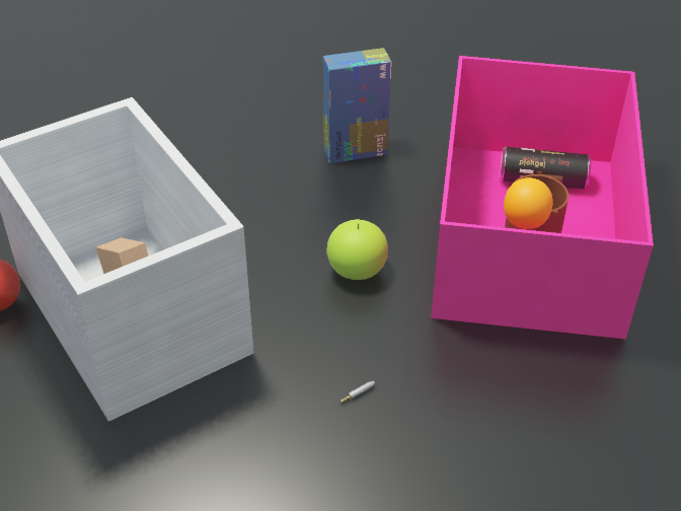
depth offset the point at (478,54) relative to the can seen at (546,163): 1.0 feet
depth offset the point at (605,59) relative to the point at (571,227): 1.1 feet
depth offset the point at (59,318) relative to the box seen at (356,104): -0.9 feet
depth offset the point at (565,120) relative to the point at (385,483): 1.3 feet
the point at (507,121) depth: 5.3 feet
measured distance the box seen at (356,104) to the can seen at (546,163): 1.0 feet
